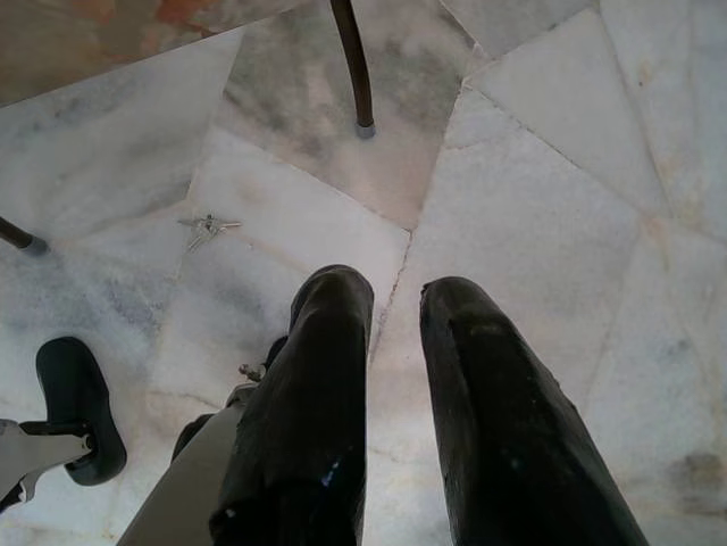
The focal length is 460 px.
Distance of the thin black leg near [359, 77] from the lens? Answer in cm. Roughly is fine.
55 cm
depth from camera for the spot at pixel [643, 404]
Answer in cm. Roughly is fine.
70 cm
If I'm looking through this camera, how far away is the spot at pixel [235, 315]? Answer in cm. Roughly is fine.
65 cm
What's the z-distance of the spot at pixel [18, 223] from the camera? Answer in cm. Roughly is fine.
63 cm
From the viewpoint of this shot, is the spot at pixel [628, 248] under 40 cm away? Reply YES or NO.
NO
